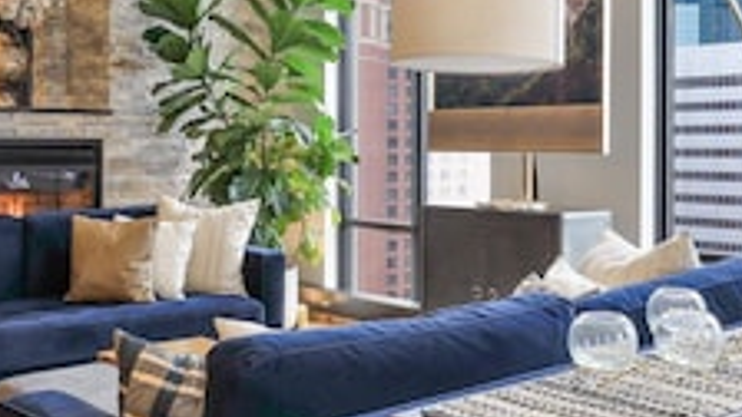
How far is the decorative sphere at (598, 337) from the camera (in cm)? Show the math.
Opposite edges: (567, 340), (639, 340)
True size ≈ 14.4 cm
Size in the image = 639 - 567 = 72 px
Focal length ≈ 1000 px
Distance from the camera = focal length · true size / size in the image = 1000 · 14.4 / 72 = 200.0 cm
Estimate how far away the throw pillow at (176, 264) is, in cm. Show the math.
Opposite edges: (177, 219), (164, 300)
True size ≈ 38.7 cm
Size in the image = √((177 - 164)² + (300 - 219)²) = 82 px
Distance from the camera = focal length · true size / size in the image = 1000 · 38.7 / 82 = 472.0 cm
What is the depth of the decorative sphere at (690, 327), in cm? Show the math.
Opposite edges: (685, 288), (685, 366)
True size ≈ 16.5 cm
Size in the image = 366 - 288 = 78 px
Distance from the camera = focal length · true size / size in the image = 1000 · 16.5 / 78 = 211.5 cm
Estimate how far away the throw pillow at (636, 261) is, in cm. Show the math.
Opposite edges: (580, 268), (697, 254)
True size ≈ 36.3 cm
Size in the image = √((697 - 580)² + (268 - 254)²) = 118 px
Distance from the camera = focal length · true size / size in the image = 1000 · 36.3 / 118 = 307.6 cm
